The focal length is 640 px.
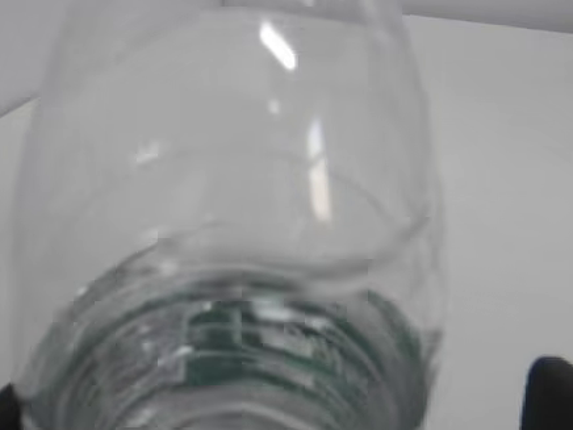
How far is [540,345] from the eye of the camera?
24.1cm

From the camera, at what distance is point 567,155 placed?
0.38 metres

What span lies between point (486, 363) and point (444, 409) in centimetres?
2.9

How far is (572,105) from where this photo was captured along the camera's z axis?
439 mm

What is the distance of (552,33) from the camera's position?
1.904 ft

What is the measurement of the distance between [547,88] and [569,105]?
0.104ft

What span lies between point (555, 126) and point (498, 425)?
25.6 cm

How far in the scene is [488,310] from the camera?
0.26 meters

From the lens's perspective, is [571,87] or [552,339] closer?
[552,339]

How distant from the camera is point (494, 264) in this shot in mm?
283

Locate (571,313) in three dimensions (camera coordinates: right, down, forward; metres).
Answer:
(0.112, 0.039, 0.257)

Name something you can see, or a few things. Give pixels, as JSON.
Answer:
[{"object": "bottle", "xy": [231, 316]}]

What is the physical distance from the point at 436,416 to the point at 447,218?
125mm

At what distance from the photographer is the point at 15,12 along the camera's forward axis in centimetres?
38.1

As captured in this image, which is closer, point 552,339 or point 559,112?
point 552,339

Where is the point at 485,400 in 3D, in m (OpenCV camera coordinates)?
(0.066, 0.062, 0.217)

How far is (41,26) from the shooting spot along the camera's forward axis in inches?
15.90
